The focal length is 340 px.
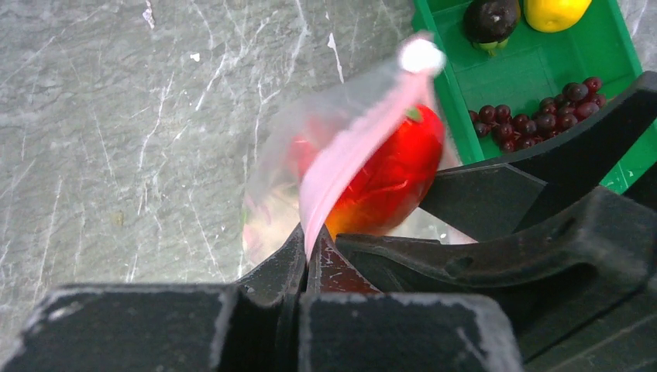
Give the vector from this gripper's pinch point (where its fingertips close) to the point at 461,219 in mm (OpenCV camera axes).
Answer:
(80, 0, 35)

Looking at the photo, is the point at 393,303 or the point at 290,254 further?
the point at 290,254

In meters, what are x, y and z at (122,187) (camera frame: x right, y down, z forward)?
(-0.256, -0.001, 0.415)

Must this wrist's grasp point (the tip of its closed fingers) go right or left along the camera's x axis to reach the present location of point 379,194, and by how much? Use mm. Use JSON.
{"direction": "right", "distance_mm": 31}

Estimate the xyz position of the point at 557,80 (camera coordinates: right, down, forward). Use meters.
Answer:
(0.324, -0.152, 0.466)

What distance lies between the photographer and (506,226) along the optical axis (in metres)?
0.17

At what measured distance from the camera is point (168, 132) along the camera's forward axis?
1.385 feet

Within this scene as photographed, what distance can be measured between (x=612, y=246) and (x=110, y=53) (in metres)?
0.52

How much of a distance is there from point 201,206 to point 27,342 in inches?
16.22

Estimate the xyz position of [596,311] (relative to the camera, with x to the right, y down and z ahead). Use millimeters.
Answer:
(55, 25, 67)

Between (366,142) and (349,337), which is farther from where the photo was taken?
(366,142)

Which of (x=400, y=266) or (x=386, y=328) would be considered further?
(x=400, y=266)

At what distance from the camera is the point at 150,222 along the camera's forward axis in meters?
0.42

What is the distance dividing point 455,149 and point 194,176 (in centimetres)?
34.3

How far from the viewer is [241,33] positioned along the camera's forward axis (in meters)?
0.43

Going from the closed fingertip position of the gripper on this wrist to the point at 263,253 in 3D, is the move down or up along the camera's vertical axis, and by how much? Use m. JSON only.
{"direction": "down", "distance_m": 0.066}

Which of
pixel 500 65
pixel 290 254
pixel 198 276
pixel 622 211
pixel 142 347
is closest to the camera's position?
pixel 142 347

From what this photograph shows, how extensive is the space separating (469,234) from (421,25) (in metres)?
0.33

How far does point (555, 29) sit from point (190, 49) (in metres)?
0.48

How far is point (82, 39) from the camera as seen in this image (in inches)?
16.47

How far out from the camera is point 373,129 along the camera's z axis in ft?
0.46

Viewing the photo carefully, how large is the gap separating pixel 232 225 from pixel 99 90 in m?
0.24

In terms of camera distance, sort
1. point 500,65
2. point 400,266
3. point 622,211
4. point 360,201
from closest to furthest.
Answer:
1. point 622,211
2. point 400,266
3. point 360,201
4. point 500,65

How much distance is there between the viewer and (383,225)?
0.17 m

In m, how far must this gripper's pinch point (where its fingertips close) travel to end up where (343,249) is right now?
0.02

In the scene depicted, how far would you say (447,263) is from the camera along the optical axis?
106mm

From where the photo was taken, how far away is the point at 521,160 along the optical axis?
14.8 cm
